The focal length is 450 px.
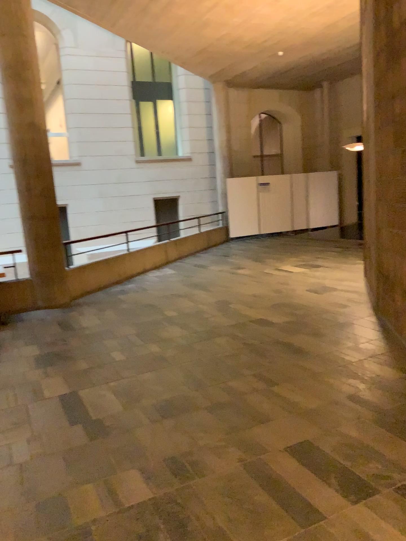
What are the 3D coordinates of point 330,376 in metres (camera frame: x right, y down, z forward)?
(1.03, 0.88, 3.70)

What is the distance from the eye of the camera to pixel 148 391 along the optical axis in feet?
12.1

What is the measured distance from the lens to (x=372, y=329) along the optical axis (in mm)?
4676

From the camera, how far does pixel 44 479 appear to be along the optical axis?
103 inches

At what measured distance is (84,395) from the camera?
146 inches

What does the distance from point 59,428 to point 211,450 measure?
115 centimetres

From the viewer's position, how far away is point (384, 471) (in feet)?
8.03

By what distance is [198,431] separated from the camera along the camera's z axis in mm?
2998

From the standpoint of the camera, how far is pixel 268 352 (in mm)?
4340

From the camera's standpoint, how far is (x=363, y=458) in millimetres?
2572

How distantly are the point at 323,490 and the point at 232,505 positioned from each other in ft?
1.58

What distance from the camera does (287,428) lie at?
2.95 metres

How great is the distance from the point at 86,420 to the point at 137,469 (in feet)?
2.59

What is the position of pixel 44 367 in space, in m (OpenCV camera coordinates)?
(-1.55, 0.96, 4.39)

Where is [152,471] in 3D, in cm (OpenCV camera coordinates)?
(-30, 117, 260)
